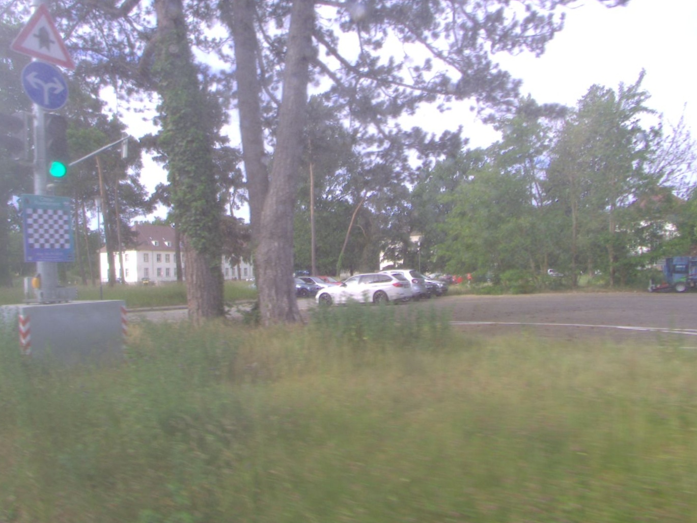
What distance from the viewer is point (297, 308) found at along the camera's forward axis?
9.64m

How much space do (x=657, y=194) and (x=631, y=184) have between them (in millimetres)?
1162

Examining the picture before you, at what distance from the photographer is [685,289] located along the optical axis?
24682mm

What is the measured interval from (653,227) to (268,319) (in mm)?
22285

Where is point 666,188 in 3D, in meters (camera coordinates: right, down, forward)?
(14.61, -3.21, 24.02)

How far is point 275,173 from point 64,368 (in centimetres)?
567

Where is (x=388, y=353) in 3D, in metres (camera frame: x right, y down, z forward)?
(0.50, 1.14, 6.38)

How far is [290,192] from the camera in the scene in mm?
9767

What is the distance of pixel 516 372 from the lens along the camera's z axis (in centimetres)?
549

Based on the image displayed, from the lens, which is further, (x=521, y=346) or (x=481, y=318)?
(x=481, y=318)

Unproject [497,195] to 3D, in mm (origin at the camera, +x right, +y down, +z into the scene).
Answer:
(7527, -3198, 26044)

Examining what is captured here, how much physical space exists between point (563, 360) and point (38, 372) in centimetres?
575

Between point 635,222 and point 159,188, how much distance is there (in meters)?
32.5

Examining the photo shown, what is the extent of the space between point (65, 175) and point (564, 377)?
6.44m

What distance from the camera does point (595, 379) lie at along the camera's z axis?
495 cm

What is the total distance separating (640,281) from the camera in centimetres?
2693

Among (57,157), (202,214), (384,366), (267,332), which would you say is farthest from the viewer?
(202,214)

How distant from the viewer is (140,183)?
199ft

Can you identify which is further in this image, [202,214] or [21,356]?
[202,214]

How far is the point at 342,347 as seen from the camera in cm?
668

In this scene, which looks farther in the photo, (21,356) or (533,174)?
(533,174)

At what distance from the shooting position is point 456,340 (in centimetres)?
737

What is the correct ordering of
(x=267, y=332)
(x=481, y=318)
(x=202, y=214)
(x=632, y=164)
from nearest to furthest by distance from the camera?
(x=267, y=332) → (x=202, y=214) → (x=481, y=318) → (x=632, y=164)
